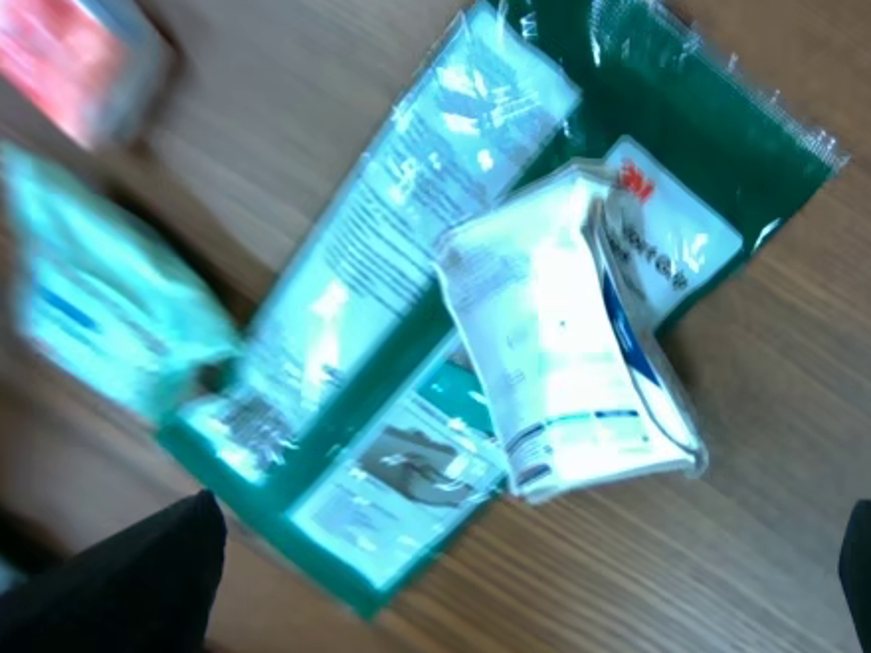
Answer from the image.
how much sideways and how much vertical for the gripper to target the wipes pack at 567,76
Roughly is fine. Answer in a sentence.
Depth aside, aligning with the wipes pack at 567,76 needs a move of 1 centimeter right and 5 centimeters up.
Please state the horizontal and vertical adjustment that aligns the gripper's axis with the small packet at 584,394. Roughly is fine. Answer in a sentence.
To line the gripper up with the small packet at 584,394 in its own frame, it should move 2 centimeters right and 6 centimeters down.
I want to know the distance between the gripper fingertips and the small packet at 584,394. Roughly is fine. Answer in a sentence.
From the fingertips, the distance to the small packet at 584,394 comes to 15 centimeters.
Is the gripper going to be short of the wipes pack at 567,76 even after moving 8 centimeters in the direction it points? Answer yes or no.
Yes.
